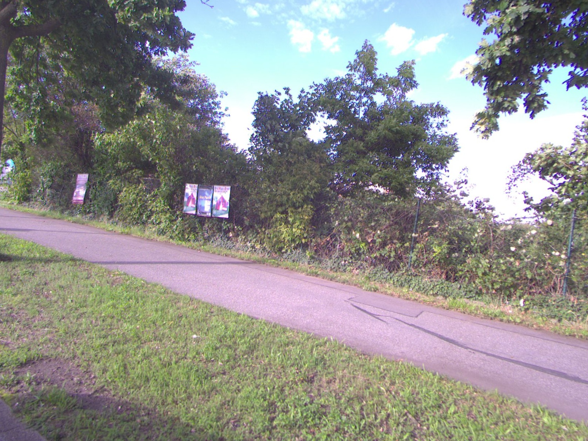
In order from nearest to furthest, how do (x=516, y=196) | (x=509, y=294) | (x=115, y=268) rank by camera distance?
(x=509, y=294), (x=115, y=268), (x=516, y=196)

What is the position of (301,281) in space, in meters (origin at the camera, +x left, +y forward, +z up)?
(-0.17, 7.31, -1.18)

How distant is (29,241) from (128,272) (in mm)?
3489

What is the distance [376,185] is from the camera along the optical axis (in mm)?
9682

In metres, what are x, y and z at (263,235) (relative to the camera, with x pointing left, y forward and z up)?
(0.78, 9.41, -0.38)

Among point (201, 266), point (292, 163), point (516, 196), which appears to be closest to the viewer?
point (201, 266)

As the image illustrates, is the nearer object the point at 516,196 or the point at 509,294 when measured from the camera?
the point at 509,294

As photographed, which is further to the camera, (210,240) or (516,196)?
(210,240)

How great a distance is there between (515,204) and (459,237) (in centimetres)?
189

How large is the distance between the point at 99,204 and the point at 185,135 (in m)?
4.49

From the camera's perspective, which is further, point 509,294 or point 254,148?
point 254,148

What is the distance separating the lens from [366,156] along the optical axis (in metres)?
9.73

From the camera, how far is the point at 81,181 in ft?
48.7

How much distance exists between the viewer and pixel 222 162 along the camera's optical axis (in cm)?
1116

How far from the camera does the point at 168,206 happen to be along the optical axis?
453 inches

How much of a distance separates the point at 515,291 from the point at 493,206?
2.15 meters

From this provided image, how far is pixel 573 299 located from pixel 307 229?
524 cm

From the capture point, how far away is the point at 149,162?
13.8m

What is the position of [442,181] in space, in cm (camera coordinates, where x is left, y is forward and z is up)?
(-410, 984, 103)

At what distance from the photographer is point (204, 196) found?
35.2ft

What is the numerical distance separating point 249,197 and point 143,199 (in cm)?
463

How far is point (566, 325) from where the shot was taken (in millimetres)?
5656

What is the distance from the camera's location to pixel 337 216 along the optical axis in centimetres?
905
